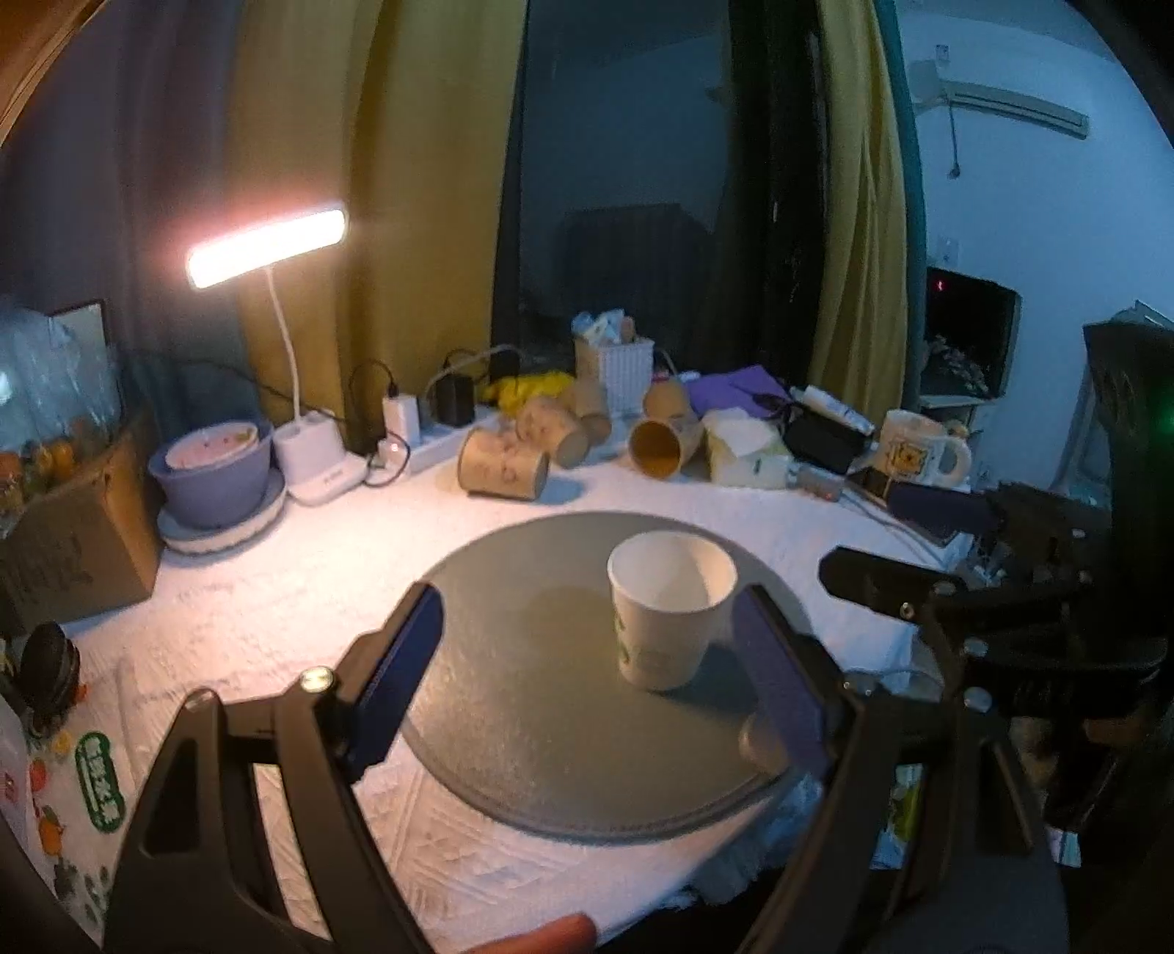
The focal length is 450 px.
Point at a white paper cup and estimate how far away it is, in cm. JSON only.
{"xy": [674, 584], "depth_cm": 28.1}
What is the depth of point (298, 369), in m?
0.447
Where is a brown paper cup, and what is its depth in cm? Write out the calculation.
Pixel: (499, 465)
Edge pixels: (458, 456), (546, 478)
Span in the image = √((546 − 458)² + (478 − 456)²) = 91 px
True span ≈ 9.4 cm
Distance = focal length × true span / span in the image = 450 × 9.4 / 91 = 46.5 cm
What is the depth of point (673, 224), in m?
0.906
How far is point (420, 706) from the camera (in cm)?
24.0
